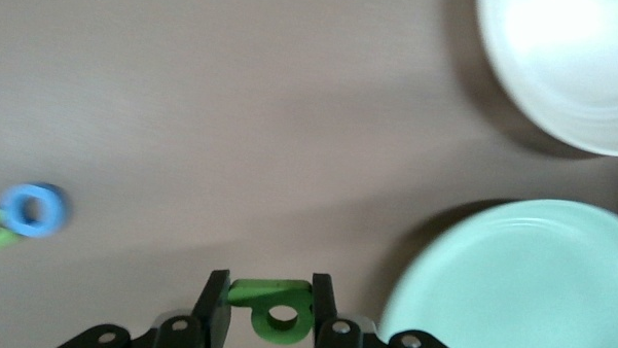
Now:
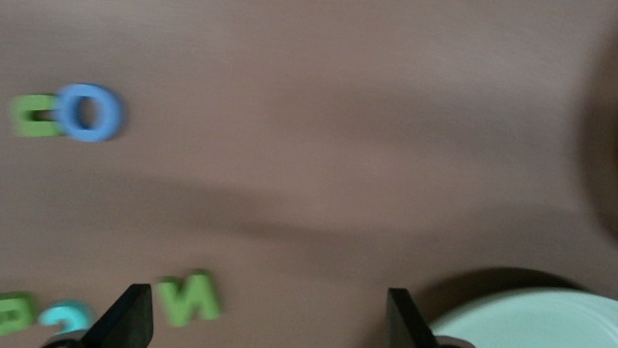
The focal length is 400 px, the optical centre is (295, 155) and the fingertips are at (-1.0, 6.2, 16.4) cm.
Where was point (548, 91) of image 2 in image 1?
[422, 59]
